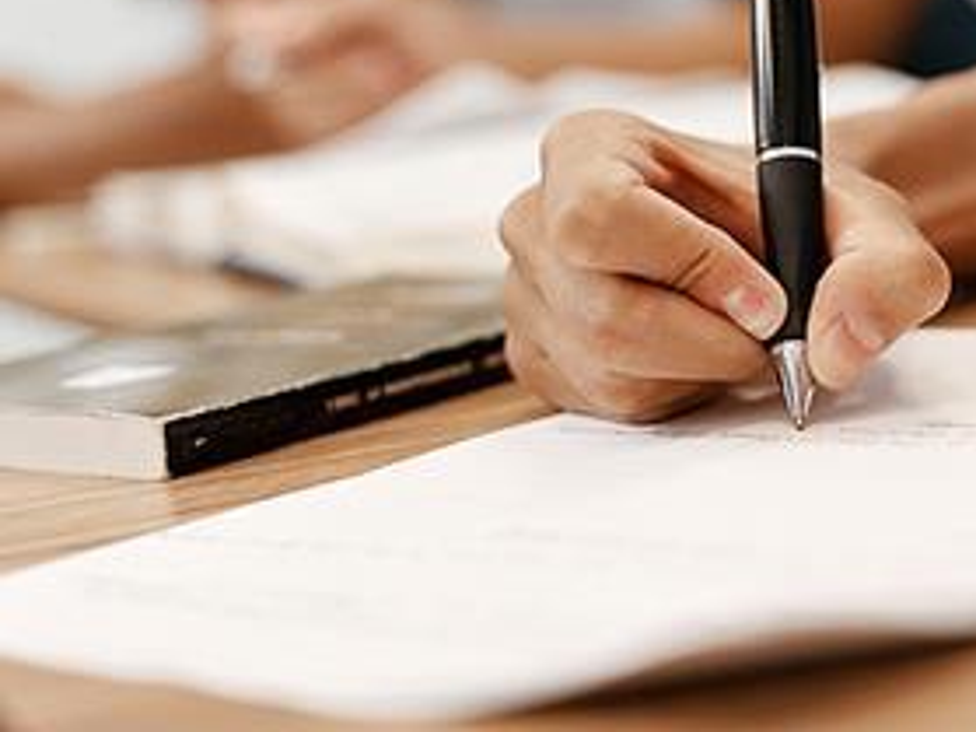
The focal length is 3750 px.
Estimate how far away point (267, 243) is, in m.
1.322
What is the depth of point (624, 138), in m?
0.948
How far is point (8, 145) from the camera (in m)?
1.716
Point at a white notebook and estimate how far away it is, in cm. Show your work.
Pixel: (418, 180)
Edges: (110, 243), (900, 75)
Size in pixels = √((900 − 110)² + (243 − 75)²) = 808 px
True size ≈ 29.3 cm
Distance = focal length × true size ÷ size in pixels = 3750 × 29.3 ÷ 808 = 136.0 cm
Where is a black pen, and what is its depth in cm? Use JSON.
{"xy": [788, 124], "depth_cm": 93.2}
